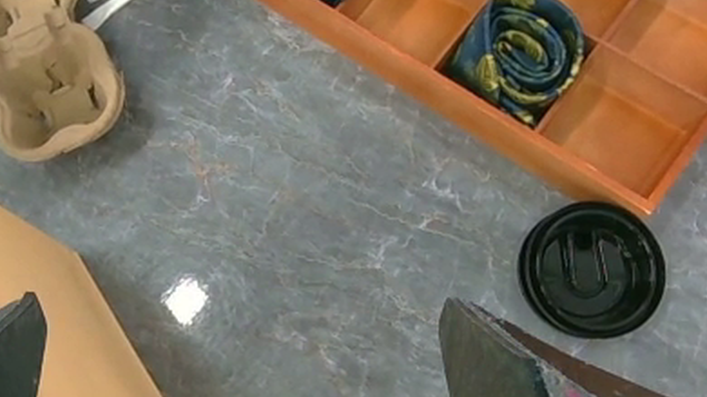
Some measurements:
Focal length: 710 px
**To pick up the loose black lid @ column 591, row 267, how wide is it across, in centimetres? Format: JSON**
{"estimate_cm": 9.1}

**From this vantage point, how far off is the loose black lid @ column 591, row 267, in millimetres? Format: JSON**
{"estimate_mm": 476}

